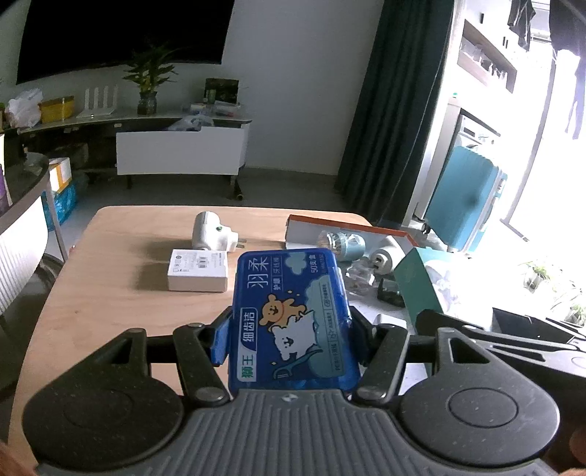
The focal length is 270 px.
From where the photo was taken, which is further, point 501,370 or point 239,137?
point 239,137

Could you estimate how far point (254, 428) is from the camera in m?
0.05

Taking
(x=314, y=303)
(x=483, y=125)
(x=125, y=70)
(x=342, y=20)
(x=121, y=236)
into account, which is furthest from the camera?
(x=483, y=125)

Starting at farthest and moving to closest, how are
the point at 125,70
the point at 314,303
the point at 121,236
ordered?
the point at 125,70
the point at 121,236
the point at 314,303

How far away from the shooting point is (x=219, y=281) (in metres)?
0.31

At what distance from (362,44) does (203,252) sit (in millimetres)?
1637

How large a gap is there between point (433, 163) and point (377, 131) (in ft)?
1.59

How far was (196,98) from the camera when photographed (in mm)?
1274

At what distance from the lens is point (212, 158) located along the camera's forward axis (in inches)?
44.32

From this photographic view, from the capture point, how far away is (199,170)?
1141mm

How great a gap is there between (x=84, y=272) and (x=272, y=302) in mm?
308

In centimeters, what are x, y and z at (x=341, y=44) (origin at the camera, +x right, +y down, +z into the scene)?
(28.9, -121.1, 124.9)

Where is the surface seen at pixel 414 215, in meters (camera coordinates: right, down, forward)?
(0.826, -0.245, 1.714)

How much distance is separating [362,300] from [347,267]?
0.07 meters

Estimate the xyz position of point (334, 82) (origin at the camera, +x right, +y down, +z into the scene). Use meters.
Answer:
(0.252, -1.001, 1.392)

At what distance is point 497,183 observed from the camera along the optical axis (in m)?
1.05

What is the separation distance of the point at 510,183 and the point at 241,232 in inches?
105.04

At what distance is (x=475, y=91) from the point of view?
1.73 m

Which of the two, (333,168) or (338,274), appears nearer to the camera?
(338,274)

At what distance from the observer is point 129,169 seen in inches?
39.97

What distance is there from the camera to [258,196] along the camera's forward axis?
4.781 ft

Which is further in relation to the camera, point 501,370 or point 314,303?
point 314,303

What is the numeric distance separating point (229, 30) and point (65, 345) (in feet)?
5.15
